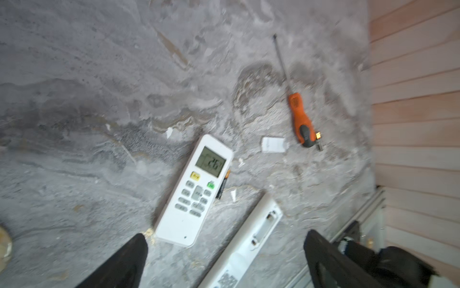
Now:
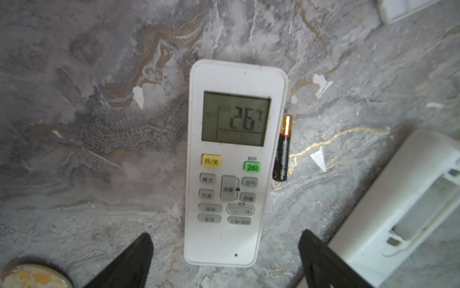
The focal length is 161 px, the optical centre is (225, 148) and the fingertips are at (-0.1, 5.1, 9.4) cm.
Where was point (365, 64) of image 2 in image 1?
[255, 162]
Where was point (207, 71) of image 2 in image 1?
[208, 139]
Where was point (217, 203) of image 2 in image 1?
[188, 200]
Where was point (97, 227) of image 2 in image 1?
[86, 199]
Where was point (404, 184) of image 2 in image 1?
[260, 213]
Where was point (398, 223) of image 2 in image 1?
[256, 233]
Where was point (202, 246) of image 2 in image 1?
[169, 226]
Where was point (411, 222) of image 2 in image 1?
[260, 233]
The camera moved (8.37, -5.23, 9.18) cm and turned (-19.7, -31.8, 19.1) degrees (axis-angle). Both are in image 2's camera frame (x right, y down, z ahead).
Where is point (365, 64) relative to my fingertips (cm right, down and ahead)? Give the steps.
Match in image 1: (255, 162)
Lens distortion: small
With the camera's turn undone = (255, 162) rotated by (19.7, 31.8, -19.1) degrees = (369, 65)
Disparity in x = 369 - 365 = 4 px, too small to triangulate
Estimated depth ≈ 10.3 cm
Right of the camera ≈ 9.0 cm
Down from the camera ≈ -5.0 cm
Offset = (right, down, depth) - fingertips = (9.0, -5.0, 10.3) - (-0.1, 5.1, 9.4) = (9.1, -10.1, 0.9) cm
Between the fingers? no
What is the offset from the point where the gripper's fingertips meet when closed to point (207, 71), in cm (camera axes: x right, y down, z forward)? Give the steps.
Match in image 1: (208, 139)
Lens distortion: small
With the camera's turn undone = (208, 139) rotated by (19.7, 31.8, -19.1) degrees = (291, 66)
Disparity in x = 291 - 207 = 84 px
Pixels from centre = 291 - 225 = 66 px
Depth = (focal length * move right - pixels from centre * move ahead) / disparity = (161 * 8.37 - 66 * 9.18) / 84 = (1347.57 - 605.88) / 84 = 741.69 / 84 = 8.8 cm
Right of the camera ≈ -1.0 cm
Down from the camera ≈ -3.9 cm
Offset = (right, down, depth) - fingertips = (-1.0, -3.9, 8.8) - (-0.1, 5.1, 9.4) = (-0.9, -9.0, -0.6) cm
Between the fingers? no
